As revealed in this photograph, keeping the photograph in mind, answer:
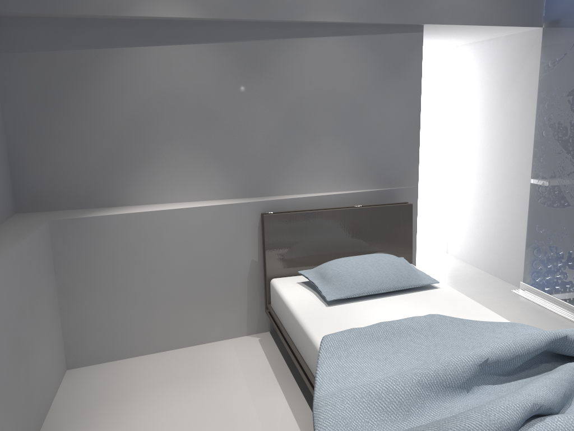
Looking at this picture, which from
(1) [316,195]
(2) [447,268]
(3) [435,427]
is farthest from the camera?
(2) [447,268]

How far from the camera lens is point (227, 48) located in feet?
10.0

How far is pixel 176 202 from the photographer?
3.16 metres

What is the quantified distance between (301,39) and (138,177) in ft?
4.43

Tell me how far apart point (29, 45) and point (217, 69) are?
1.05 m

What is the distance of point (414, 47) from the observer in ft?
11.1

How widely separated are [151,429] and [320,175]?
1858mm

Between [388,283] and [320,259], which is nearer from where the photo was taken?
[388,283]

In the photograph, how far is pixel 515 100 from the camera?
3.92 metres

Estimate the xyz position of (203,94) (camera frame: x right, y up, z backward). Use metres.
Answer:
(-0.52, 0.75, -3.08)

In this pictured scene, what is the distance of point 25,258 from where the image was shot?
2.32 metres

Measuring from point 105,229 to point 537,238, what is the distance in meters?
3.09

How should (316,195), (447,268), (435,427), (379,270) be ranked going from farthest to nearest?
(447,268)
(316,195)
(379,270)
(435,427)

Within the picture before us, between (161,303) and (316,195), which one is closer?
(161,303)

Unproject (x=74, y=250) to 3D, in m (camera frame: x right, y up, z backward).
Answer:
(-1.20, -0.20, -2.81)

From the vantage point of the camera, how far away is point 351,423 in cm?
161

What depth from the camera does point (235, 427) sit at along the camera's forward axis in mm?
2349

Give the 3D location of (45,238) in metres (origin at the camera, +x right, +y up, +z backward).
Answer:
(-1.29, -0.12, -2.65)

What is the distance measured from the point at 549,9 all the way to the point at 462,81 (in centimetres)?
113

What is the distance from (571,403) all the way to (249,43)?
2512 millimetres

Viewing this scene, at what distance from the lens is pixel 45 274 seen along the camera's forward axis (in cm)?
261

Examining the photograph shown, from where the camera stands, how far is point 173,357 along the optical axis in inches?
119

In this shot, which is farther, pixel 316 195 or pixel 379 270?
pixel 316 195
